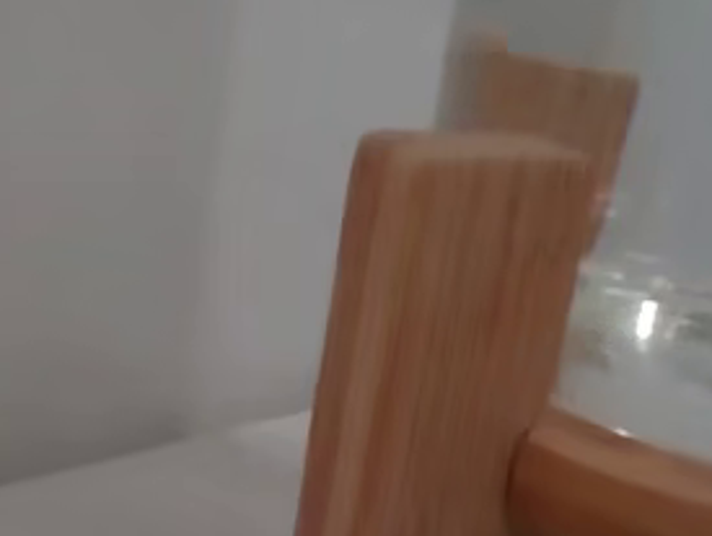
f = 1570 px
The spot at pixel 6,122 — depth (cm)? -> 39.8 cm
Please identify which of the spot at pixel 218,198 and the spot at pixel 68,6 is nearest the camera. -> the spot at pixel 68,6
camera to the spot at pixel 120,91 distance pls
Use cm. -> 42.2 cm
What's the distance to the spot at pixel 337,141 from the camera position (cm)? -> 49.6 cm
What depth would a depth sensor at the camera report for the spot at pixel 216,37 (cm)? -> 44.1 cm
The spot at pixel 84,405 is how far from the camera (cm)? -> 45.1 cm
